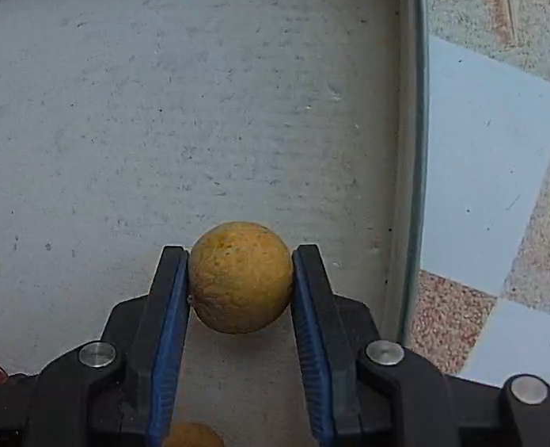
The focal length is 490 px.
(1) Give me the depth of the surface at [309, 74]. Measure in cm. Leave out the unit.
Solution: 13.1
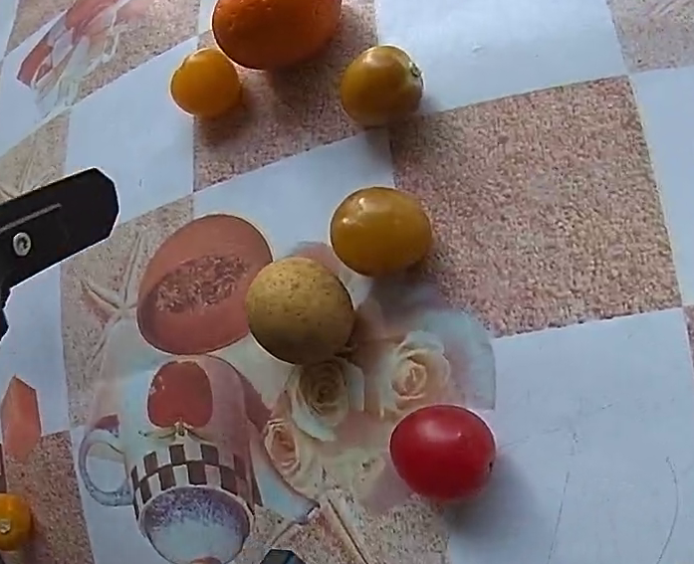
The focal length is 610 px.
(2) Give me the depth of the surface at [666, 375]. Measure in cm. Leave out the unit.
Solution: 12.6
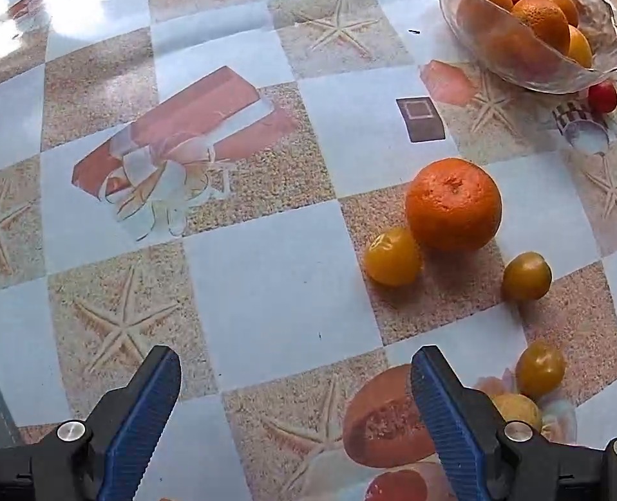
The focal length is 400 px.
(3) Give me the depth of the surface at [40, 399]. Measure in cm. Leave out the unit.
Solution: 13.4
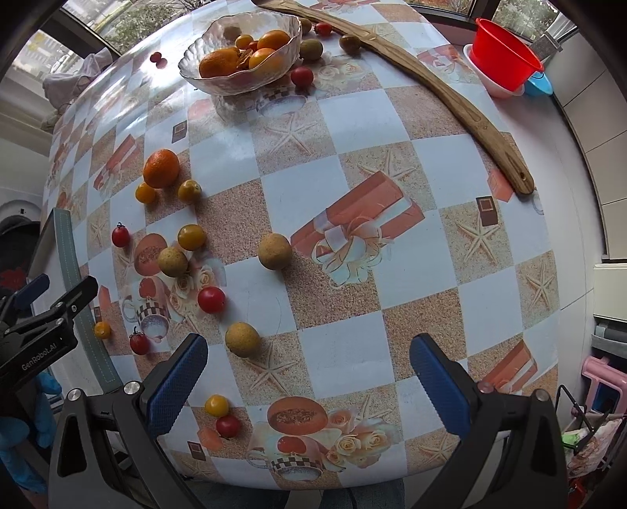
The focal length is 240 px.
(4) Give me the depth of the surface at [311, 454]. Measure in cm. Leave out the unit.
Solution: 17.1
